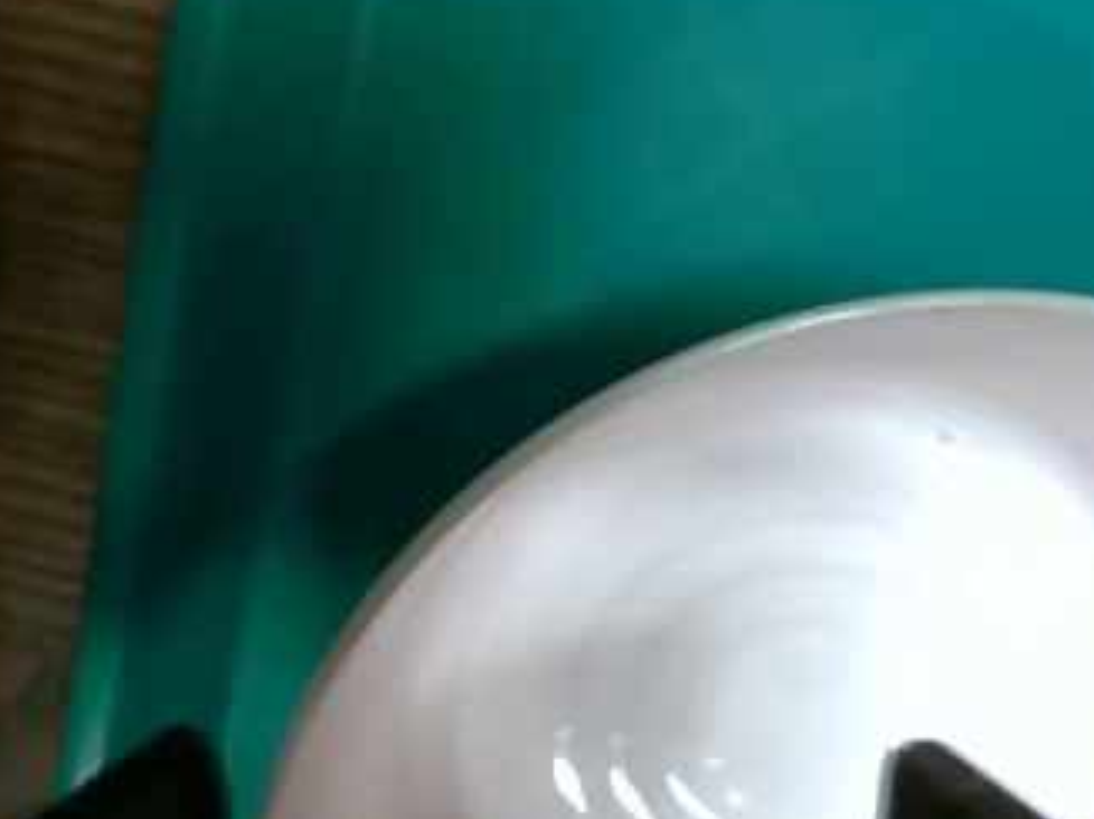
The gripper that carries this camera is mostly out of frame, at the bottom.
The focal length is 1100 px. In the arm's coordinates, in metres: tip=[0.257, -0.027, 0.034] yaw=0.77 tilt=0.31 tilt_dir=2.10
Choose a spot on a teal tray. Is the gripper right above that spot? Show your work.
Teal tray: pixel (656, 65)
Spot straight below the gripper: (530, 660)
Error right in the picture ≈ 0.014 m
Error up in the picture ≈ 0.066 m
Picture right, in the arm's axes = (cos(yaw), sin(yaw)) = (cos(0.77), sin(0.77)) = (0.718, 0.696)
Picture up, in the arm's axes = (-sin(yaw), cos(yaw)) = (-0.696, 0.718)
Move = error right × picture right + error up × picture up = 0.014 × (0.718, 0.696) + 0.066 × (-0.696, 0.718) = (-0.036, 0.057) m
Goal = tip + move = (0.257, -0.027) + (-0.036, 0.057) = (0.221, 0.030) m
Distance to move = √((-0.036)² + 0.057²) = 0.067 m
Lined up (within 0.02 m)? 0.067 ≥ 0.02, so no
